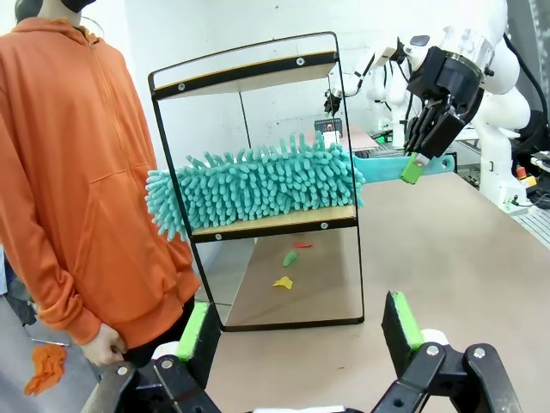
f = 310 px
Give the depth of the point at <39, 210> relative to the camera. I need it in cm. 38.2 cm
Any idea how far the point at <300, 337> is from the point at <220, 223>, in cm? 18.7 cm
How far into the scene is the point at <220, 223>, counting from the camera, in cm? 38.5 cm
